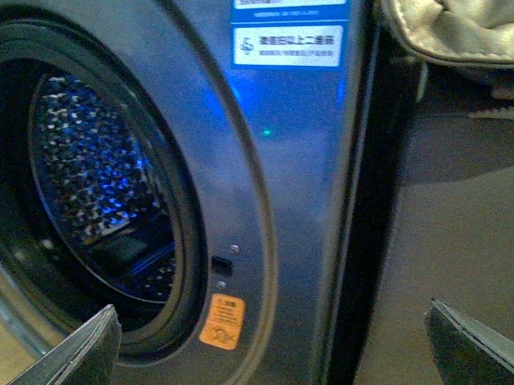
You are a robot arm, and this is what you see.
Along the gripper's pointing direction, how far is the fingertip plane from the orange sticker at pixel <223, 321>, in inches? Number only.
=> 6.6
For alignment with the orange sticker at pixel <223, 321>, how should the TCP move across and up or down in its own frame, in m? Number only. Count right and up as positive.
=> (-0.018, -0.166)
